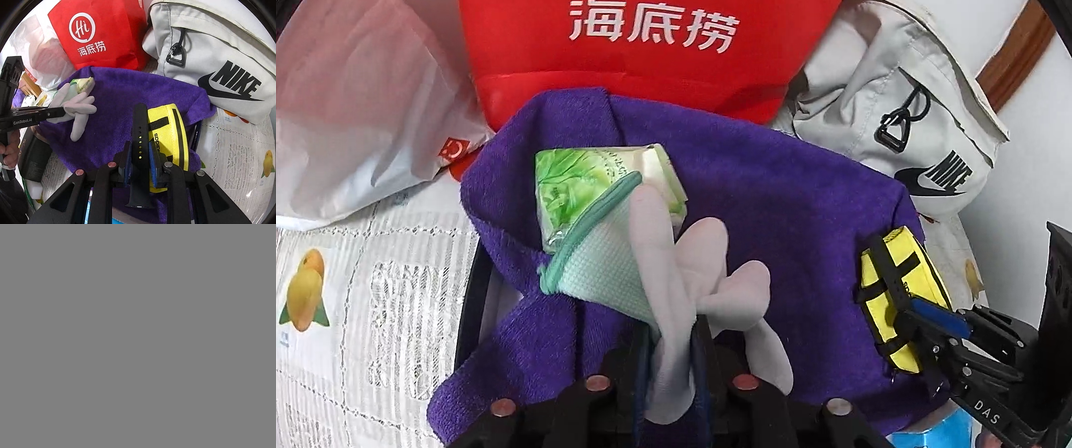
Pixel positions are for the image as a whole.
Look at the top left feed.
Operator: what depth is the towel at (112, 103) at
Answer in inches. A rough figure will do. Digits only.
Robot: 8
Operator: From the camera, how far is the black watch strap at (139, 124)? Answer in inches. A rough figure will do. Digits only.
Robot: 5
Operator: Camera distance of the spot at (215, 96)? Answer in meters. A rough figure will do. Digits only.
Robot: 0.15
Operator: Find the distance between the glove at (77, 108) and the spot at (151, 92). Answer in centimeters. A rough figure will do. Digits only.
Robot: 14
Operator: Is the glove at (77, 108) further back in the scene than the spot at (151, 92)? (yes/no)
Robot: no
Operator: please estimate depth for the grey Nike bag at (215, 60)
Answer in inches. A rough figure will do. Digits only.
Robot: 4
